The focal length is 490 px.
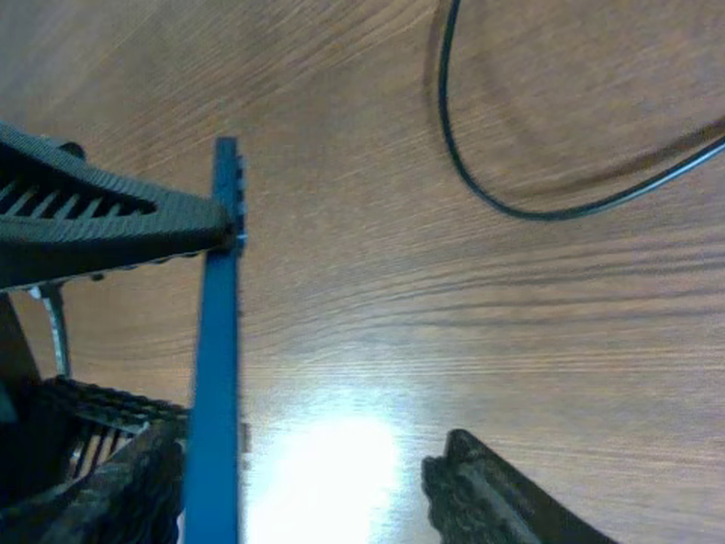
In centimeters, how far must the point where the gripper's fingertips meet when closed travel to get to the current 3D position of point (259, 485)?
36.4

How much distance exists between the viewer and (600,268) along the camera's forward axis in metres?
0.236

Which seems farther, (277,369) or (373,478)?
(277,369)

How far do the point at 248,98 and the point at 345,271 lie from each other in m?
0.134

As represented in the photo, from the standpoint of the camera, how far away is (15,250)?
82 millimetres

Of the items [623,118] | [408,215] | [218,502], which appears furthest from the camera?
[408,215]

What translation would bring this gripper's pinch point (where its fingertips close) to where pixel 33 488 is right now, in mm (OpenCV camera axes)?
(-86, 29, 39)

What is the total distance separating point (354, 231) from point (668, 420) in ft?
0.603

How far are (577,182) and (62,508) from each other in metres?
0.232

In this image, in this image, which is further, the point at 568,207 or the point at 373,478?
the point at 373,478

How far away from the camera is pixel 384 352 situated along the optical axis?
1.026 feet

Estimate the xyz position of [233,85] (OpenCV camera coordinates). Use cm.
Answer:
(-8.9, -12.9, 33.0)

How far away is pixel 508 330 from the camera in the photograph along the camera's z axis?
26.6 centimetres

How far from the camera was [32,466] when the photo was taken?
5.49 inches

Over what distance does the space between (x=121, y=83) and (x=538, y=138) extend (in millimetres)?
341

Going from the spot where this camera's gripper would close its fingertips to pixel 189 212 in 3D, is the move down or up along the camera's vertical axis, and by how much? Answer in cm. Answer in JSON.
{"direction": "up", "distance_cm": 4.8}

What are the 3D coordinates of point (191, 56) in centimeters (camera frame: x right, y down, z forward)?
(-12.5, -15.7, 34.5)

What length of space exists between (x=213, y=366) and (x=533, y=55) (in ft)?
0.700

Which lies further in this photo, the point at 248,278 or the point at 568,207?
the point at 248,278

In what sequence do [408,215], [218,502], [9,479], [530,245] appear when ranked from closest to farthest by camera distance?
1. [218,502]
2. [9,479]
3. [530,245]
4. [408,215]

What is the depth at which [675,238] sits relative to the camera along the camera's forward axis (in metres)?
0.219

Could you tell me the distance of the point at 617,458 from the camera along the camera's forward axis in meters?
0.252

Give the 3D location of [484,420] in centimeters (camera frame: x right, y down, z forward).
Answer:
(6.8, 8.5, 28.7)

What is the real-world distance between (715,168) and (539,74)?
0.261ft

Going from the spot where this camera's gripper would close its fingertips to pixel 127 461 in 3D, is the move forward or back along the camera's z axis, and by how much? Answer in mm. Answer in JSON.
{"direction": "back", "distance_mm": 23}

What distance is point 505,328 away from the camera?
0.267 meters

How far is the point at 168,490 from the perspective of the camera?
8.6cm
